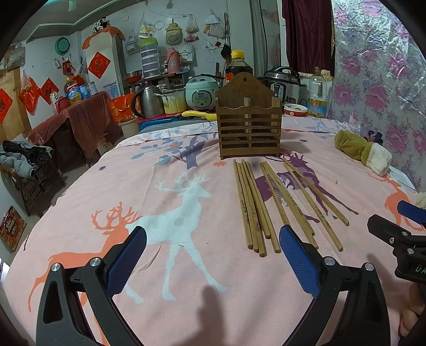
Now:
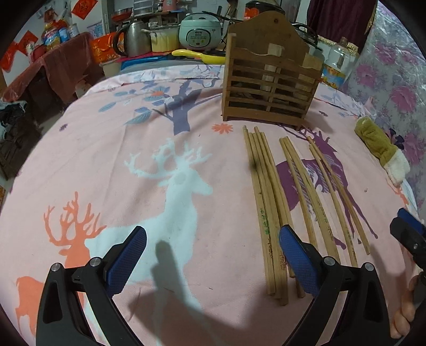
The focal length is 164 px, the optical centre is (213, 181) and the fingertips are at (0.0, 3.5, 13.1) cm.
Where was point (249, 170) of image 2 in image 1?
[236, 183]
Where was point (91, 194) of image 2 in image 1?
[132, 202]
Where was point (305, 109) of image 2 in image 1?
[278, 139]
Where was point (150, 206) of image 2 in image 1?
[172, 205]
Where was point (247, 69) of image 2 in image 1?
[229, 120]
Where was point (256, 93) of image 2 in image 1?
[239, 136]
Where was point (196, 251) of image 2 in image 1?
[199, 224]
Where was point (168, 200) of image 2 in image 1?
[183, 201]
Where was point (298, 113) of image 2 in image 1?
[274, 143]
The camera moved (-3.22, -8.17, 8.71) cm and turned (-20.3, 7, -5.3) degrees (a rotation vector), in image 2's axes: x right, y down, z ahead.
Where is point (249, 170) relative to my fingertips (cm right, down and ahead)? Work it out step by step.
Same point in image 1: (236, 183)
Lens distortion: small
Without the rotation = (236, 183) rotated by (20.3, -7, 5.3) degrees = (219, 124)
Disparity in y = 124 − 170 = -46 px
Pixels from centre = 124 − 181 = -57 px
Depth = (focal length × move down − pixels from centre × move ahead) / disparity = (164 × (-8.17) − (-57) × 8.71) / (-46) = (-1339.88 − (-496.47)) / (-46) = -843.41 / (-46) = 18.3 cm
Right of the camera = (x − centre x) × depth / focal length = (249 − 213) × 18.3 / 164 = 4.0 cm
Down from the camera = (y − centre y) × depth / focal length = (170 − 181) × 18.3 / 164 = -1.2 cm
From the fingertips = (right, down, depth) − fingertips = (4.0, -1.2, 18.3) − (0.0, 3.5, 13.1) = (4.0, -4.7, 5.2) cm
Between the fingers? no
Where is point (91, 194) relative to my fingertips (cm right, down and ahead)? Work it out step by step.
Same point in image 1: (132, 202)
Lens distortion: large, but it has little effect on this depth
Without the rotation = (132, 202) rotated by (20.3, -7, 5.3) degrees = (104, 133)
Disparity in y = 133 − 194 = -61 px
Pixels from centre = 133 − 181 = -48 px
Depth = (focal length × move down − pixels from centre × move ahead) / disparity = (164 × (-8.17) − (-48) × 8.71) / (-61) = (-1339.88 − (-418.08)) / (-61) = -921.8 / (-61) = 15.1 cm
Right of the camera ≈ -14.2 cm
Down from the camera ≈ 1.6 cm
From the fingertips = (right, down, depth) − fingertips = (-14.2, 1.6, 15.1) − (0.0, 3.5, 13.1) = (-14.2, -1.9, 2.0) cm
Between the fingers? no
